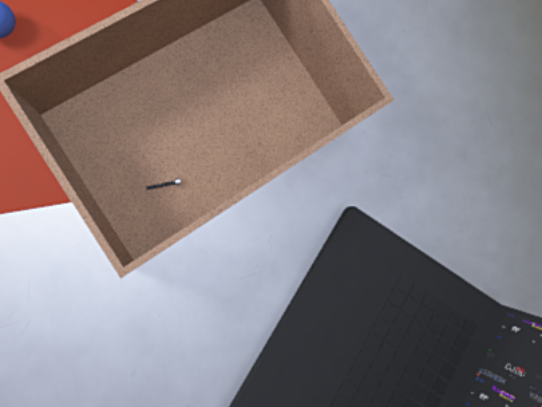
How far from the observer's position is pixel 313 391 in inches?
20.99

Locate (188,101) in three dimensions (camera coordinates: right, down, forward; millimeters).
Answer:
(-95, -118, 533)

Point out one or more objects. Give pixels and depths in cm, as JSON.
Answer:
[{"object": "laptop", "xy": [438, 391], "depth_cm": 56.2}]

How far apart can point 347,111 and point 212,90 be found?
15.7 cm

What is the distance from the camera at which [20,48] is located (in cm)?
50.1

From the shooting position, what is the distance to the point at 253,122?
54.8cm

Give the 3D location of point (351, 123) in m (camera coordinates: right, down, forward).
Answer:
(0.075, -0.076, 0.447)

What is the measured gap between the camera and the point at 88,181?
0.505m

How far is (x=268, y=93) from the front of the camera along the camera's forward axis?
0.554 metres

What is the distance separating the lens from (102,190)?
50.8cm

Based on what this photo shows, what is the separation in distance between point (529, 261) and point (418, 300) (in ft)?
0.543

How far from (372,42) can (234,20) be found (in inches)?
6.91

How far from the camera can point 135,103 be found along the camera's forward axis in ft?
1.708

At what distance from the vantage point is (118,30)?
1.393ft
